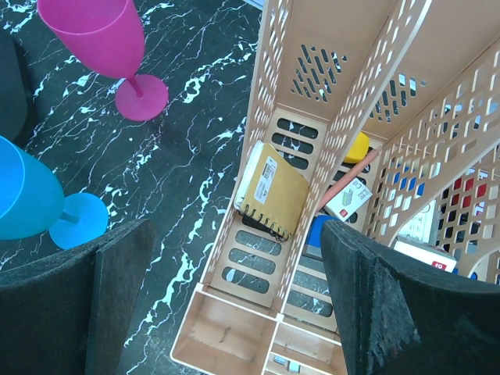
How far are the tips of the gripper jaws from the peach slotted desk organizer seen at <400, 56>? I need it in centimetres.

~13.1 cm

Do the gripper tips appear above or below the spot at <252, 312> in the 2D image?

above

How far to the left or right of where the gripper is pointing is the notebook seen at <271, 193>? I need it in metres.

0.033 m to the right

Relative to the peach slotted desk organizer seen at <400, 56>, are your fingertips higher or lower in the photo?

lower

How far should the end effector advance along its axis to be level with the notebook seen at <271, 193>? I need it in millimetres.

~131 mm

